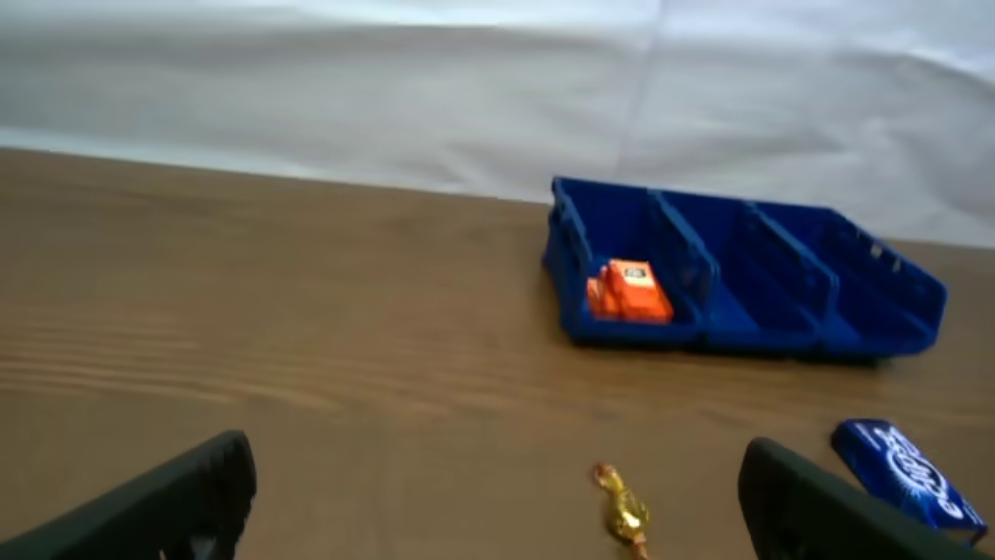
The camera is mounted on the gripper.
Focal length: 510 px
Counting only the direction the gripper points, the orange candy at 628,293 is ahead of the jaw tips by 281mm.
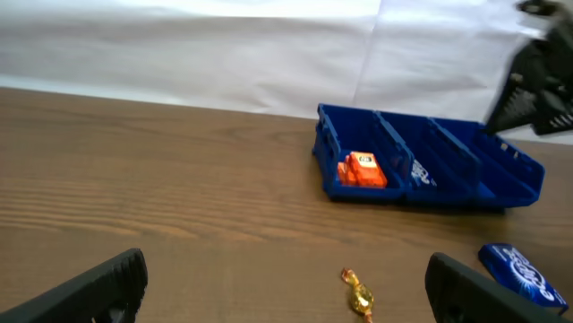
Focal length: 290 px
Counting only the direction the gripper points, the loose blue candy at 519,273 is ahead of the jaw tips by 160mm.
